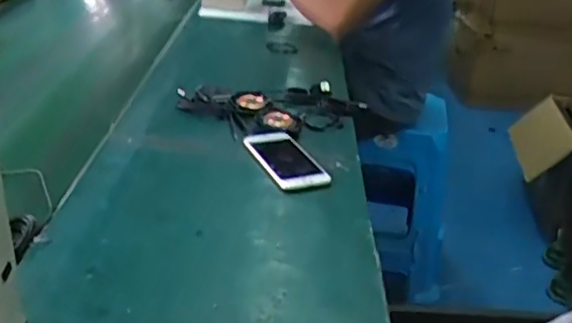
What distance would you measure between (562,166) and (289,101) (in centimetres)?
138.1

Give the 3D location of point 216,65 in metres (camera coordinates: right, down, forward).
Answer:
(-0.137, -0.188, 1.179)

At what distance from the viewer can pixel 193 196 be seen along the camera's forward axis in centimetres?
66.7

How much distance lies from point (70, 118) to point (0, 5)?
534 millimetres

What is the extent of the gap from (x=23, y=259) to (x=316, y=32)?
2.922 feet

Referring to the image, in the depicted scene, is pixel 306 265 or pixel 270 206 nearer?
pixel 306 265

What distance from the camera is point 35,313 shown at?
500 mm

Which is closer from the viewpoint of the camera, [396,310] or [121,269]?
[121,269]

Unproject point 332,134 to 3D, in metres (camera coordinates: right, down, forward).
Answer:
(0.067, -0.040, 0.871)

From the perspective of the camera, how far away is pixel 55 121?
1.00 m

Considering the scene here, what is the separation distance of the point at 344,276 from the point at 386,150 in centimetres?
102.2

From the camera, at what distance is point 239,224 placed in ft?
2.07

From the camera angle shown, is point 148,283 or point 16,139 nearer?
point 148,283

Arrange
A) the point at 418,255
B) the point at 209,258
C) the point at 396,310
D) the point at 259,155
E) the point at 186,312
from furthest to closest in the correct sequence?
the point at 418,255 > the point at 396,310 > the point at 259,155 > the point at 209,258 > the point at 186,312

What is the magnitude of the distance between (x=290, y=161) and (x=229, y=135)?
11.0 centimetres

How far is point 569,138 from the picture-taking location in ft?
6.67

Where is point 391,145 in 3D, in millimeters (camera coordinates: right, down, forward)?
(273, -42, 1550)

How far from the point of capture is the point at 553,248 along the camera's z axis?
1.95 meters

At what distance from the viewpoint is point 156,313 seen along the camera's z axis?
51.4 centimetres

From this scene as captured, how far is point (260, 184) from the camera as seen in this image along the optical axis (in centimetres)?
71.5

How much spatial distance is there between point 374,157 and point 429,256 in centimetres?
31.4

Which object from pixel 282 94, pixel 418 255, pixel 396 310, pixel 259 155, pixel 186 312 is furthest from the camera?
pixel 418 255

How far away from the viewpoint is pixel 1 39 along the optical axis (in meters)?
1.28
